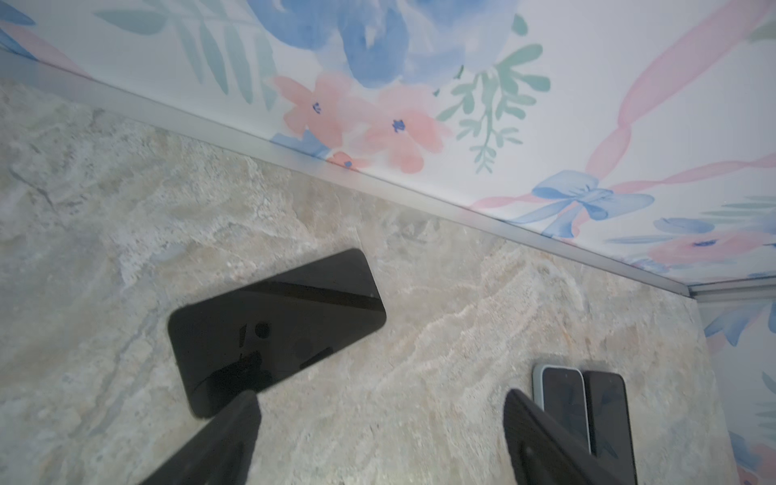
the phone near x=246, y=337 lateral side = left
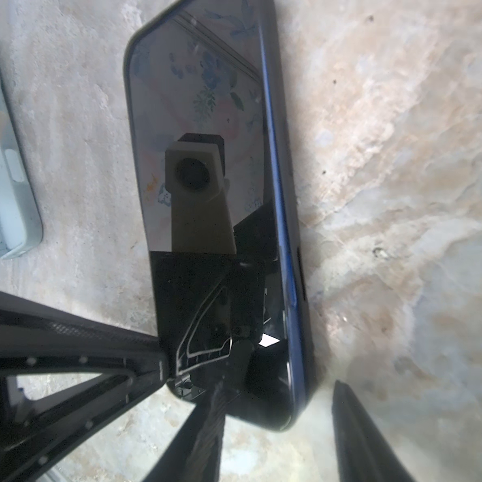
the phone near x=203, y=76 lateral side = left
